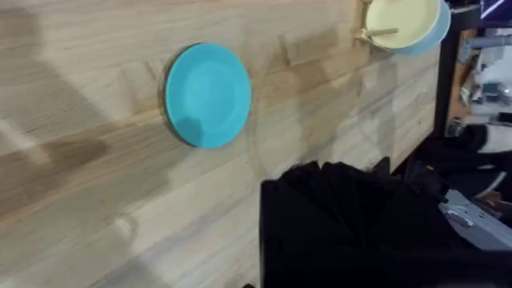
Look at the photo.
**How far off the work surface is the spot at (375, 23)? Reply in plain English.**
Its height is 27 millimetres.

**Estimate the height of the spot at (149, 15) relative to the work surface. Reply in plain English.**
Its height is 0 millimetres.

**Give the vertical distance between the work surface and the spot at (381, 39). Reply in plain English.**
It's 42 millimetres up.

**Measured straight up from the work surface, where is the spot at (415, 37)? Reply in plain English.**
Its height is 96 millimetres.

